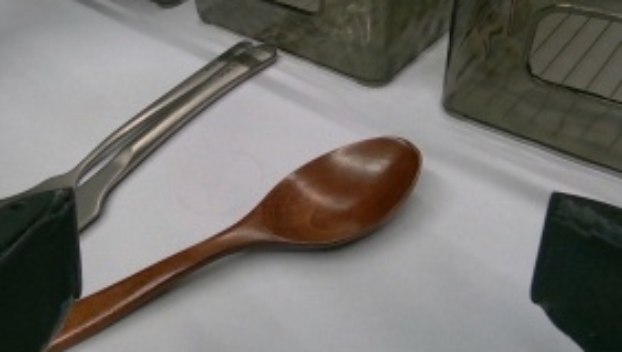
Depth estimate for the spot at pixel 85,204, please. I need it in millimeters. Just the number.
201
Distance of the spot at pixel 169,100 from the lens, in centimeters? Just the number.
25.2
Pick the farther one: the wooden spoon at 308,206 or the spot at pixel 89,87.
spot at pixel 89,87
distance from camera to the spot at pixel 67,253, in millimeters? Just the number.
73
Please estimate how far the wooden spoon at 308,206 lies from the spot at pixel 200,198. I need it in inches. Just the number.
2.1
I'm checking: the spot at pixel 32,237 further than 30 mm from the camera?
Yes
